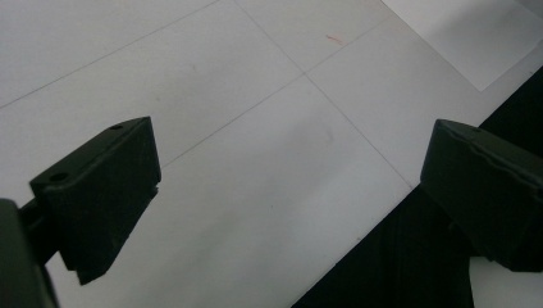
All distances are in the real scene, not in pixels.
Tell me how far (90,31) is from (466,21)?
0.300 m

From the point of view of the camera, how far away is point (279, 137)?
18.3 cm

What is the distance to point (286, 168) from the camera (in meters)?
0.176

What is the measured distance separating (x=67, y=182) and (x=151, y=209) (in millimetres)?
111

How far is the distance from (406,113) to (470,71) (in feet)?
0.237

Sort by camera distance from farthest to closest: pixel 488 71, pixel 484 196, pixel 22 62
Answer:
1. pixel 488 71
2. pixel 22 62
3. pixel 484 196

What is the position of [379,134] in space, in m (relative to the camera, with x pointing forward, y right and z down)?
(0.191, 0.074, -0.014)

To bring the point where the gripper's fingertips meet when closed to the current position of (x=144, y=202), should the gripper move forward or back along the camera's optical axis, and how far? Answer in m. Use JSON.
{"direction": "back", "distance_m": 0.026}

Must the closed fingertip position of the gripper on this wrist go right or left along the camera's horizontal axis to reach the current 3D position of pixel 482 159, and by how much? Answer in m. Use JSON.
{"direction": "right", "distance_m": 0.039}

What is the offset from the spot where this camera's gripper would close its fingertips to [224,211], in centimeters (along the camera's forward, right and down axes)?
(5.6, -3.2, 3.8)

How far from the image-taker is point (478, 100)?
20.8 centimetres

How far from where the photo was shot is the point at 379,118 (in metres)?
0.195

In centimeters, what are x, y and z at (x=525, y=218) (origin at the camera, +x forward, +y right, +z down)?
(5.1, 4.7, 1.2)

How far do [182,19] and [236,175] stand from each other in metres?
0.129

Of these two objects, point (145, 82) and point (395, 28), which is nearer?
point (145, 82)

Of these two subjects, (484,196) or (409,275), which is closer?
(484,196)

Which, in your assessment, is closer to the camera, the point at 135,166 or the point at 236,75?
the point at 135,166

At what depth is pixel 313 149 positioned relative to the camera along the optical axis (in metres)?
0.182

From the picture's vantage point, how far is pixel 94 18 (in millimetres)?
203

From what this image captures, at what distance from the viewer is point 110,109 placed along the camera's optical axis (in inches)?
7.04

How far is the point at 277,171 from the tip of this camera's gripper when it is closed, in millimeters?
69

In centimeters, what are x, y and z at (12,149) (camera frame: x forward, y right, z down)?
(16.4, -15.4, -0.3)

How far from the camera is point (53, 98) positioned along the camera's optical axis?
178 mm

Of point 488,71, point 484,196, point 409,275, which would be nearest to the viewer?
point 484,196

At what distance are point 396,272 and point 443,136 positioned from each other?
0.124 meters

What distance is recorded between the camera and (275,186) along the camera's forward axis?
17.1 centimetres
